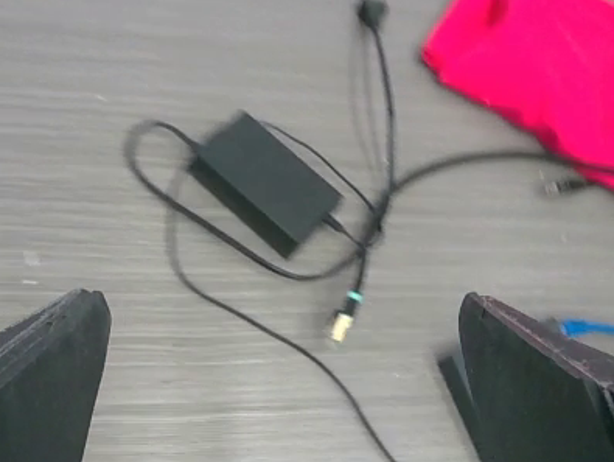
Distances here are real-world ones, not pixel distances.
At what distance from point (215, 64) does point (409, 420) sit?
331 millimetres

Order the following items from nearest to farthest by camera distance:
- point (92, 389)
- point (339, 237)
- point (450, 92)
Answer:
point (92, 389)
point (339, 237)
point (450, 92)

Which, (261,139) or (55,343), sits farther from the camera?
(261,139)

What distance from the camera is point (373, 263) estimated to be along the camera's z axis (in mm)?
486

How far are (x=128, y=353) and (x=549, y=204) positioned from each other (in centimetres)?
38.4

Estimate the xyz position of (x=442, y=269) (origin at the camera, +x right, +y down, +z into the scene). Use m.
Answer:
(0.110, 0.032, 0.498)

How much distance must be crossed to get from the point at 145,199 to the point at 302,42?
0.215 m

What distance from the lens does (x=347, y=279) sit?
474 mm

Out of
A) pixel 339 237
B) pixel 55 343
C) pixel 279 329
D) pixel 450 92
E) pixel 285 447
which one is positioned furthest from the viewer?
pixel 450 92

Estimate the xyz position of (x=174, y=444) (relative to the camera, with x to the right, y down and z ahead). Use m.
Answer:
(-0.086, 0.139, 0.396)

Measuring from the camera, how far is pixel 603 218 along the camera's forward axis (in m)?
0.563

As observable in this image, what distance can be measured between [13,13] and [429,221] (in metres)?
0.387

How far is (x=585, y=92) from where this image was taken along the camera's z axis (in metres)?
0.575

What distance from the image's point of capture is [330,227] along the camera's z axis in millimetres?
488

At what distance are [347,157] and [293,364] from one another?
184 millimetres

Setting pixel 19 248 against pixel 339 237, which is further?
pixel 339 237

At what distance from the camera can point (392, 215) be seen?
0.508 m

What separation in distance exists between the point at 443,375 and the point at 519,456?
36.0 cm

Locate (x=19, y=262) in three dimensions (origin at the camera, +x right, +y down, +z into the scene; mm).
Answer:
(-199, 22, 418)

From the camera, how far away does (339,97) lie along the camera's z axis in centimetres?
54.5

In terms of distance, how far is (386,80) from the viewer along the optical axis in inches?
22.21

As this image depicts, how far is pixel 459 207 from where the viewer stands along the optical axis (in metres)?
0.528

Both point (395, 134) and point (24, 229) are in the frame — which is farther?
point (395, 134)
